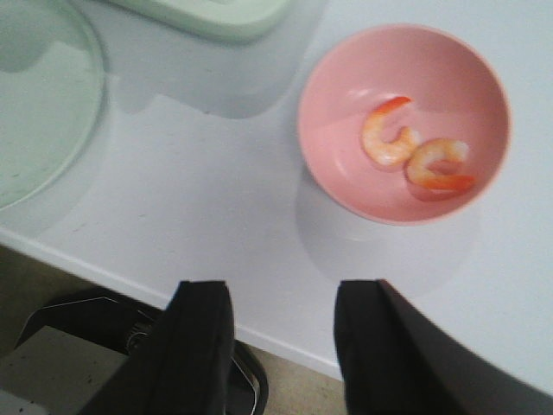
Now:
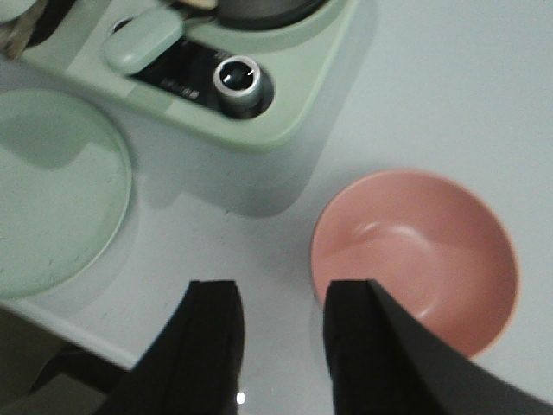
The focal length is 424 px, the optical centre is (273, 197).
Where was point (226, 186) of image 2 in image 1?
[203, 85]
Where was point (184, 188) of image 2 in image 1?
[158, 90]
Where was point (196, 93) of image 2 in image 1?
out of view
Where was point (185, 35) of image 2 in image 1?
out of view
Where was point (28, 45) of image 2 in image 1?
out of view
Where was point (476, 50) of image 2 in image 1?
out of view
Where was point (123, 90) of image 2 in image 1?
out of view
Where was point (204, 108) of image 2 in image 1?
out of view
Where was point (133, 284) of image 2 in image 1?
[110, 190]
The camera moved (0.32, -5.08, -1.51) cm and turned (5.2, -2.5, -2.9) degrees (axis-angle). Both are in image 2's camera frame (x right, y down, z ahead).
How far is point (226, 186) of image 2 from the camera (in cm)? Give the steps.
Match in image 1: (203, 85)
Lens distortion: small
Without the rotation = (203, 85) rotated by (-5.2, 2.5, 2.9) degrees = (228, 123)
Parallax in y = 123 - 186 = -63 px
Pixels from centre = 123 - 197 = -74 px
Depth = (focal length × move down - pixels from centre × move ahead) / parallax = (424 × (-5.08) - (-74) × (-1.51)) / (-63) = (-2153.92 - 111.74) / (-63) = -2265.66 / (-63) = 36.0 cm
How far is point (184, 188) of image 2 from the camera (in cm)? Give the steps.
Match in image 1: (158, 90)
Lens distortion: small
Without the rotation = (158, 90) rotated by (-5.2, 2.5, 2.9) degrees = (184, 126)
Parallax in y = 126 - 188 = -62 px
Pixels from centre = 126 - 197 = -71 px
Depth = (focal length × move down - pixels from centre × move ahead) / parallax = (424 × (-5.08) - (-71) × (-1.51)) / (-62) = (-2153.92 - 107.21) / (-62) = -2261.13 / (-62) = 36.5 cm
